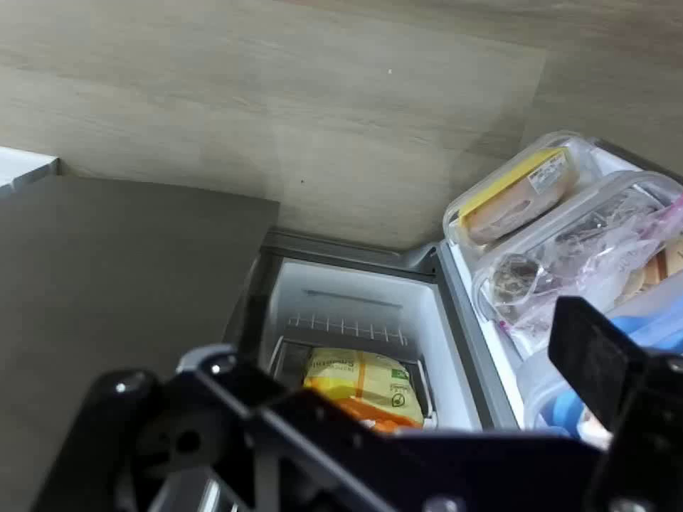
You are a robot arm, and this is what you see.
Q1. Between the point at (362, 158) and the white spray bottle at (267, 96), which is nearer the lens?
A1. no white spray bottle visible

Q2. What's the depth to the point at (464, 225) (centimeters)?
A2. 92.6

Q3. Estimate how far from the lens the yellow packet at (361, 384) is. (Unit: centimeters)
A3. 90.0

